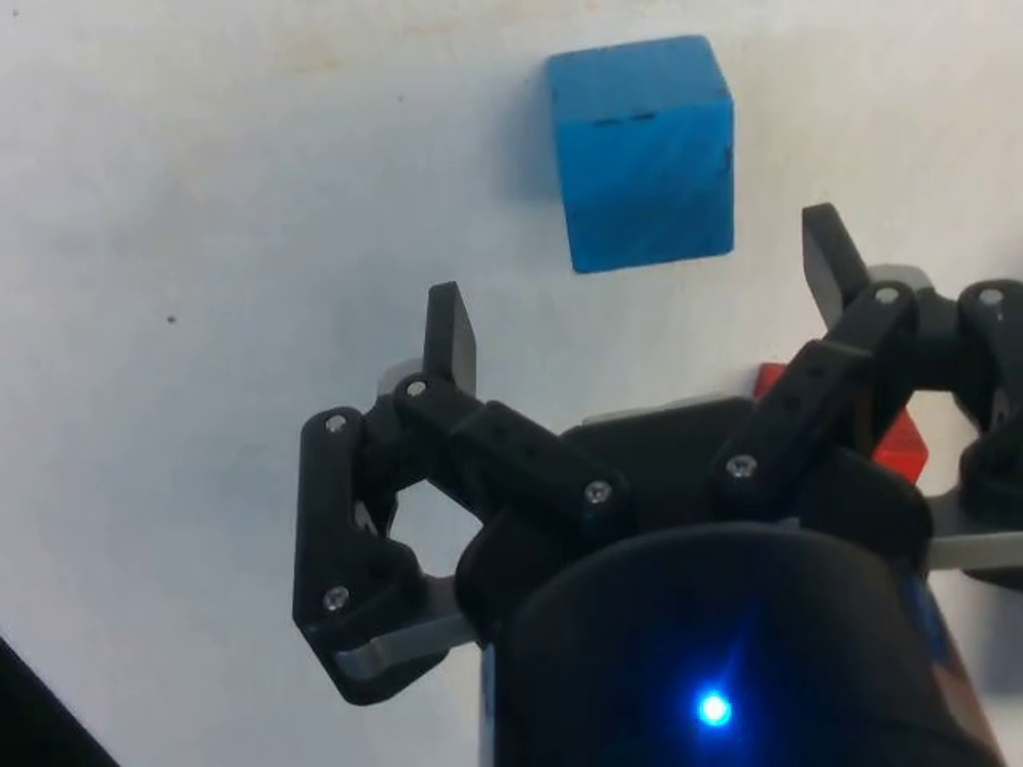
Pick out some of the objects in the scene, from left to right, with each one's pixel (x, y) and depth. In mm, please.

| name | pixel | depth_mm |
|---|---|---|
| blue cube | [644, 131] | 262 |
| red block | [902, 449] | 345 |

